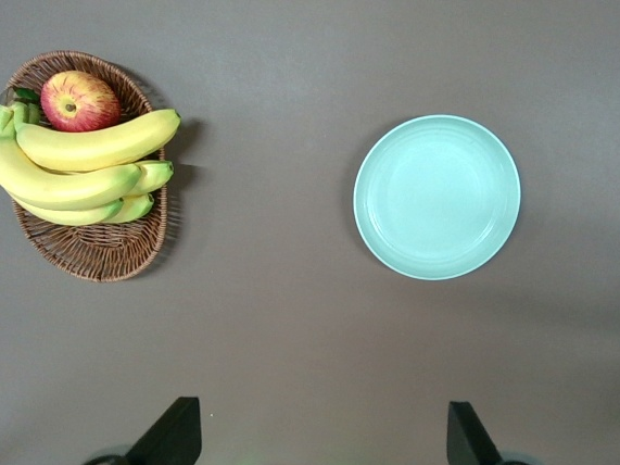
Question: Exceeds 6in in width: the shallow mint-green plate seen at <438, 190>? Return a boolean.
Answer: true

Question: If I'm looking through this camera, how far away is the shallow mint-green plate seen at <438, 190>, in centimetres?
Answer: Roughly 52.4cm from the viewpoint.

